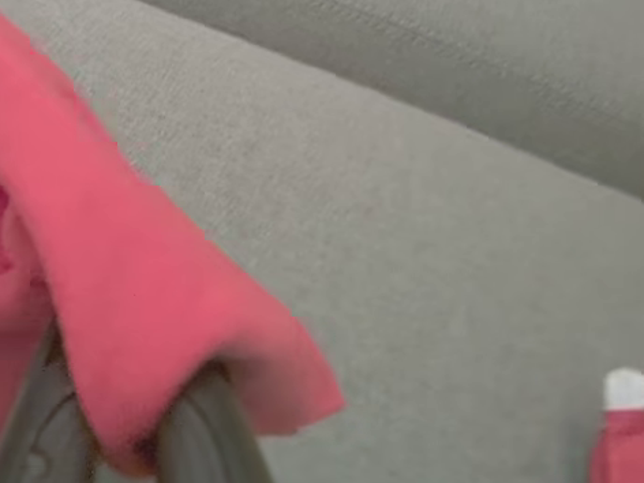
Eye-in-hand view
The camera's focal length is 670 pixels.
measured depth of the spot at 216,47 = 35.7 centimetres
the spot at 622,239 vs the spot at 279,232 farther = The spot at 622,239
camera range to the spot at 134,30 = 33.6 centimetres
depth at the spot at 389,105 = 38.4 centimetres
distance camera to the spot at 414,440 = 25.6 centimetres
estimated 3D distance, the spot at 389,105 to the spot at 279,232 = 13.0 centimetres
the spot at 577,214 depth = 38.1 centimetres
